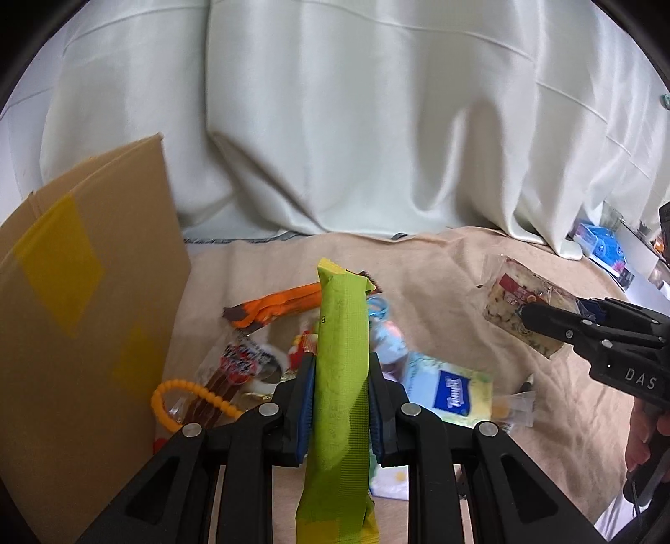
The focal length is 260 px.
how far is it the green packet seen at (341, 376) to point (400, 503)
[cm] Number only. 11.4
Depth to point (321, 228), please. [cm] Number only. 32.8
Checking: how far is point (391, 304) from point (455, 157)? [cm] Number only. 22.6
hey which is further back, the green packet seen at (341, 376) or point (400, 503) point (400, 503)
What's the camera's distance to point (401, 404)? [cm] Number only. 8.0
I need the actual distance from point (295, 431) to point (401, 404), not the on-screen one. [cm] Number only. 3.6
What depth does the camera see point (246, 404) at? [cm] Number only. 15.4
